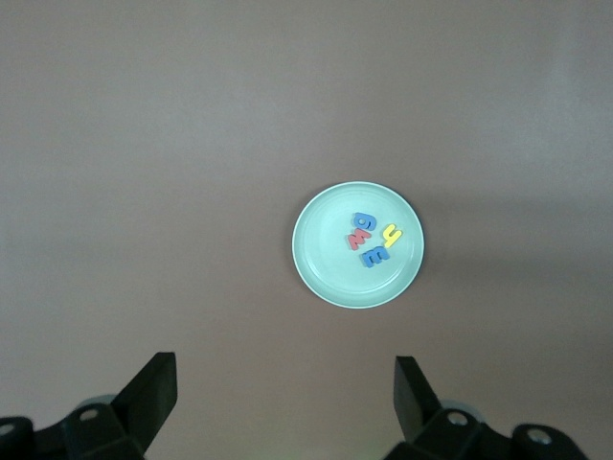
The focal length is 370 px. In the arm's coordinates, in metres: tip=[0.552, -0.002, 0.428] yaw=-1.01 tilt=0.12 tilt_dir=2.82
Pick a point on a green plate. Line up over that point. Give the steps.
Green plate: at (322, 264)
Going straight down, the gripper lands at: (328, 228)
Offset right in the image ≈ -0.011 m
Offset up in the image ≈ -0.058 m
Image right, in the arm's axes = (cos(yaw), sin(yaw)) = (cos(-1.01), sin(-1.01)) = (0.532, -0.847)
Image up, in the arm's axes = (-sin(yaw), cos(yaw)) = (0.847, 0.532)
Move = offset right · image right + offset up · image up = -0.011 · (0.532, -0.847) + (-0.058) · (0.847, 0.532) = (-0.055, -0.022) m
Goal = tip + move = (0.552, -0.002) + (-0.055, -0.022) = (0.497, -0.024) m
Length of the move = √((-0.055)² + (-0.022)²) = 0.059 m
Lined up before moving (within 0.02 m)? 0.059 ≥ 0.02, so no
